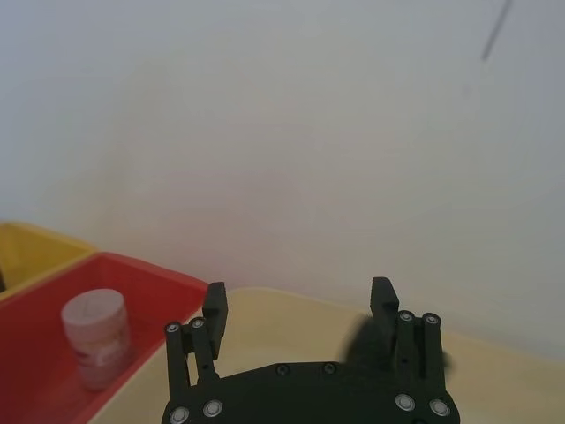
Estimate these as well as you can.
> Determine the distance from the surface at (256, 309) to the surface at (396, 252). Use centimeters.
around 16.2 centimeters
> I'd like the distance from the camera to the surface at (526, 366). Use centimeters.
around 29.7 centimeters
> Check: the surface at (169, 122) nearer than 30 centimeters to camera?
no
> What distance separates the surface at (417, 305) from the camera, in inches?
around 15.0 inches
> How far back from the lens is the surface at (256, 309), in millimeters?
around 374 millimeters
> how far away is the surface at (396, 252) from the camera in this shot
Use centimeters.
around 37.1 centimeters
